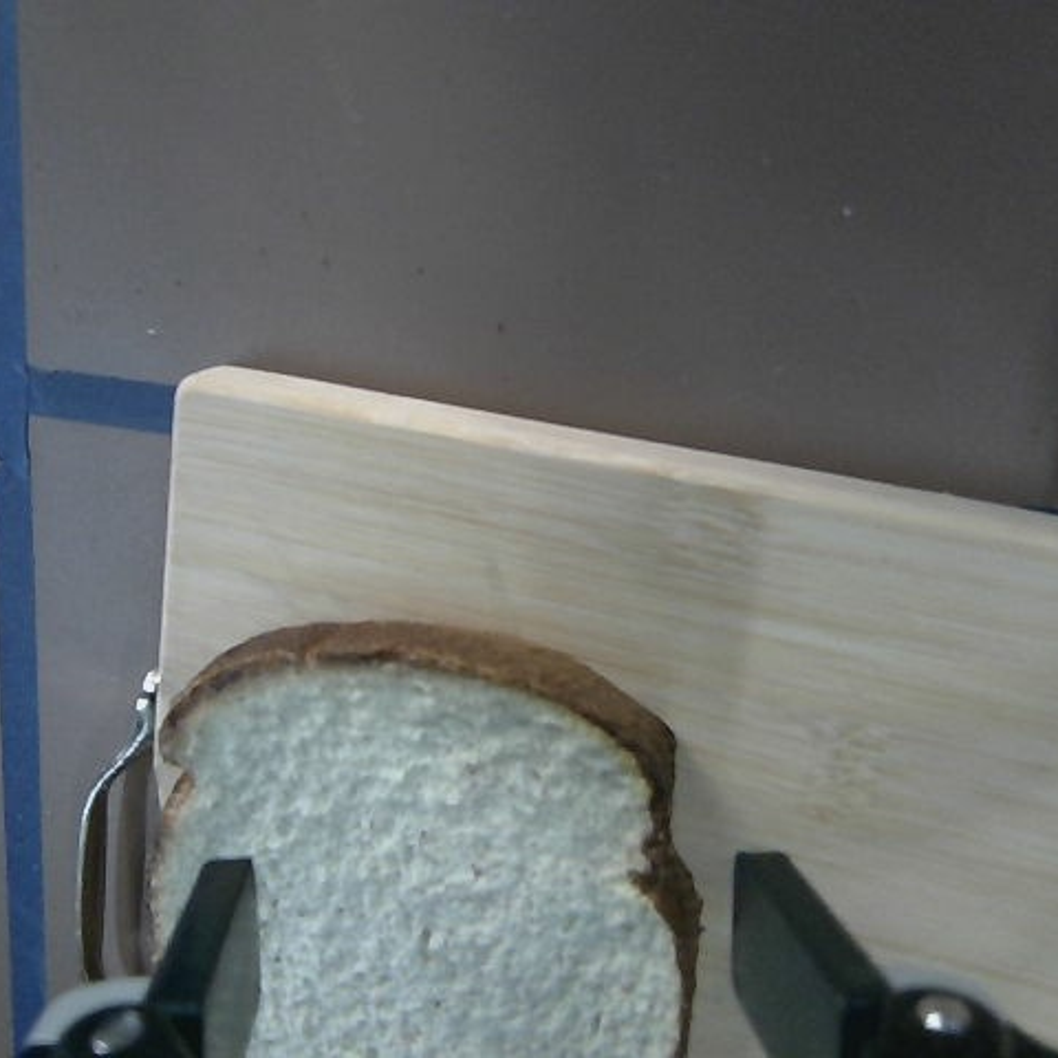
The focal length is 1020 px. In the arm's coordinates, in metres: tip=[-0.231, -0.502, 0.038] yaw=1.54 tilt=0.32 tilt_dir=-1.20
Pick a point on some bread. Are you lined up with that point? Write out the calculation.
Bread: pixel (441, 794)
Where the gripper would land: (508, 863)
Error right in the image ≈ -0.011 m
Error up in the image ≈ 0.012 m
Image right, in the arm's axes = (cos(yaw), sin(yaw)) = (cos(1.54), sin(1.54)) = (0.031, 1.000)
Image up, in the arm's axes = (-sin(yaw), cos(yaw)) = (-1.000, 0.031)
Move = error right × image right + error up × image up = -0.011 × (0.031, 1.000) + 0.012 × (-1.000, 0.031) = (-0.012, -0.011) m
New position = tip + move = (-0.231, -0.502) + (-0.012, -0.011) = (-0.243, -0.513) m
Length of the move = √((-0.012)² + (-0.011)²) = 0.016 m
Lined up (within 0.02 m)? 0.016 < 0.02, so yes
